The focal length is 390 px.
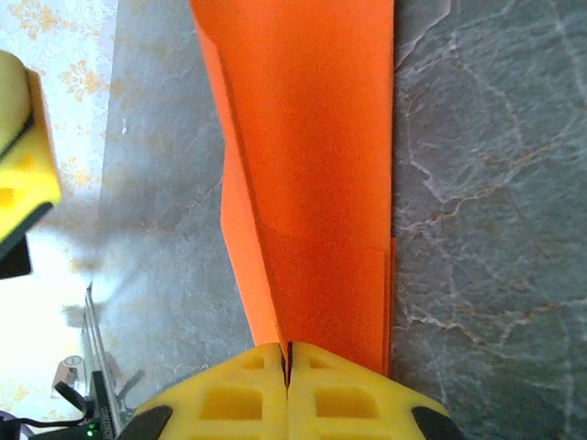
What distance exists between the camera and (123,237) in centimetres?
36.4

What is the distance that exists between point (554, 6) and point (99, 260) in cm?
53.8

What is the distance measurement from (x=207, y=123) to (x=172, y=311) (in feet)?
0.353

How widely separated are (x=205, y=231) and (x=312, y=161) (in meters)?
0.101

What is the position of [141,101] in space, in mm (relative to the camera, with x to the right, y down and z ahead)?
(-130, -102, 330)

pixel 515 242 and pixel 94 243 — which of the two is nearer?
pixel 515 242

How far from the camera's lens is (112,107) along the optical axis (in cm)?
48.2

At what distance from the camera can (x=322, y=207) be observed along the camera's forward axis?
94mm

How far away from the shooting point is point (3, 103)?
0.251 feet

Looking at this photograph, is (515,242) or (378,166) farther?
(378,166)

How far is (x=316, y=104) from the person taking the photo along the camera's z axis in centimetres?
9.6

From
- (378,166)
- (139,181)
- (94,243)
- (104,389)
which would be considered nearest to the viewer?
(378,166)

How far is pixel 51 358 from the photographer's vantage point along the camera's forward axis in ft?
2.053

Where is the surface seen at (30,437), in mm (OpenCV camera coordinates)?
(-239, 198, 350)

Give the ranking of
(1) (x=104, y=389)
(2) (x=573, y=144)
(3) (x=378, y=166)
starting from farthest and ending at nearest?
(1) (x=104, y=389) → (3) (x=378, y=166) → (2) (x=573, y=144)

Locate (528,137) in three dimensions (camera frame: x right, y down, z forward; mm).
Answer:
(38, -13, 62)

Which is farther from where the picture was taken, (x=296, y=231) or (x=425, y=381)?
(x=296, y=231)

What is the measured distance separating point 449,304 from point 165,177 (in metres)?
0.213

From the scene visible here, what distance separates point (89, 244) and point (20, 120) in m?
0.597

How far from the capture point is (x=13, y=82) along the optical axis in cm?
7.8

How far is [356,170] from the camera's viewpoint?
0.290ft

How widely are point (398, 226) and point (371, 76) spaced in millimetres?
34

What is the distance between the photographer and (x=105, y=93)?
571 millimetres
